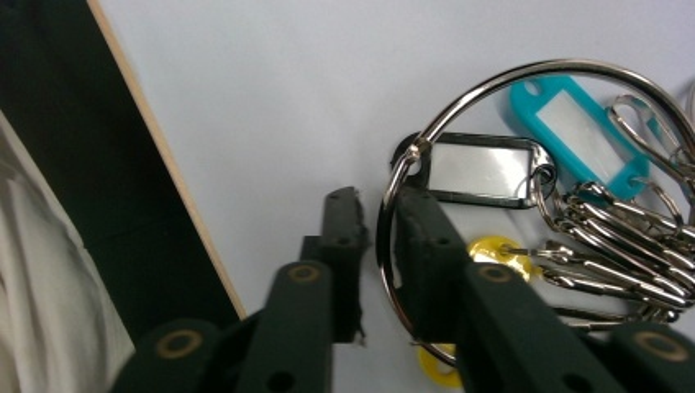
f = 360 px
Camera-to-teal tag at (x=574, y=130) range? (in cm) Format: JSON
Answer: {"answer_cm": 10.6}
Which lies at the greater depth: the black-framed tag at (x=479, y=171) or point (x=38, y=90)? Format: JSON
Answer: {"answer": "point (x=38, y=90)"}
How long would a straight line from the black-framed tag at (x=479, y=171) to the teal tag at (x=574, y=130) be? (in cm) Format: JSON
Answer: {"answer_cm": 3.0}
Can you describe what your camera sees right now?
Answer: My dark gripper jaws are in front of a large metal ring, with one side of the ring passing between them. Key tags in teal, black and yellow lie around it, along with a bunch of metal clasps. On the left, past the edge of the work surface, there is a dark area and some pale fabric.
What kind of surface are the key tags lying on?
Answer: A plain white tabletop
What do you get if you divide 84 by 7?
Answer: 12
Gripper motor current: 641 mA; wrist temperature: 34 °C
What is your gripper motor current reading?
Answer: 641 mA
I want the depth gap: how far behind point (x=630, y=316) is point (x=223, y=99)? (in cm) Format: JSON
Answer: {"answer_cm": 2.5}
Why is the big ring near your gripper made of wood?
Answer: It isn't wood; the big ring is shiny metal.
